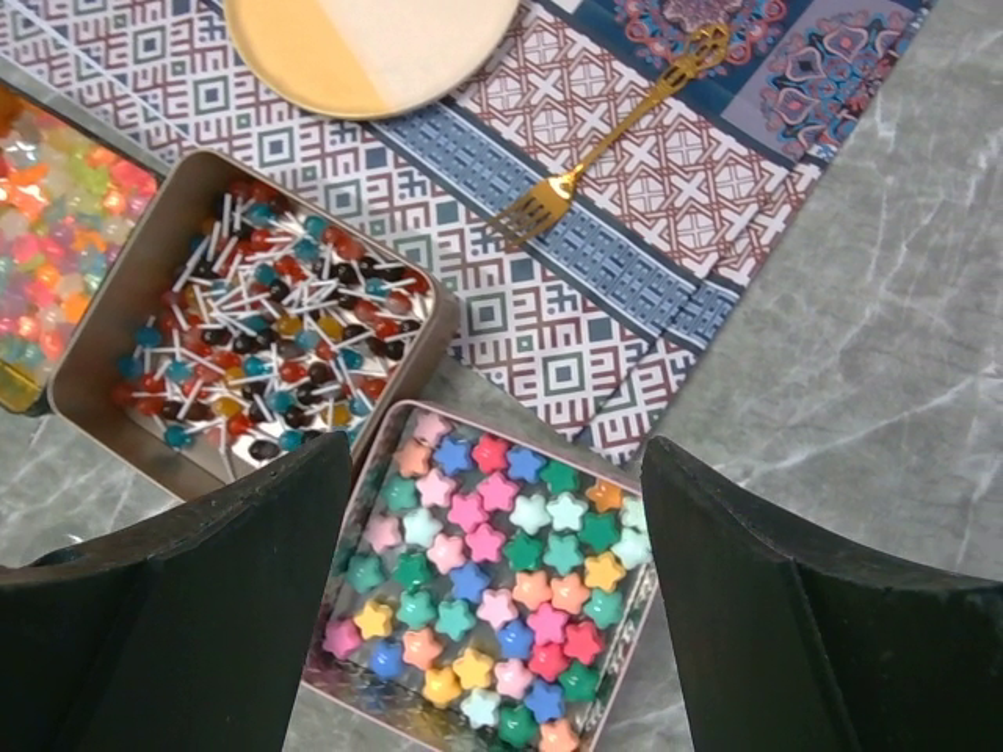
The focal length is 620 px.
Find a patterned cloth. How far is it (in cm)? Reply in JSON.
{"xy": [590, 321], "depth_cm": 38.2}
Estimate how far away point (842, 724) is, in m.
0.063
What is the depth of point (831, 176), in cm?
37.3
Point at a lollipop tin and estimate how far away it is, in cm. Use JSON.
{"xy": [253, 328], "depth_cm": 39.6}
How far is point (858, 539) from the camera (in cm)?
35.9
